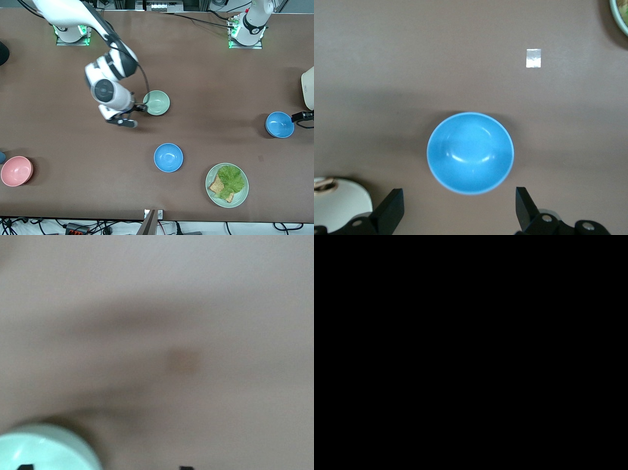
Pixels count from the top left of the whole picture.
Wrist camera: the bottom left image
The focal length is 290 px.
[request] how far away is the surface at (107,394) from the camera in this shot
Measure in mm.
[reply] approximately 286 millimetres
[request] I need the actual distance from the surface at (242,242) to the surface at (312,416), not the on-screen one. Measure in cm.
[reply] approximately 17.5 centimetres
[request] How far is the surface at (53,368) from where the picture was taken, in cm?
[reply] approximately 27.9 centimetres
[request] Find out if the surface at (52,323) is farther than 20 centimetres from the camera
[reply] yes
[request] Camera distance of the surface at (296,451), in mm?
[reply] approximately 300 millimetres
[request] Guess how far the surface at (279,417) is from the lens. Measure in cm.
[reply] approximately 29.0 centimetres
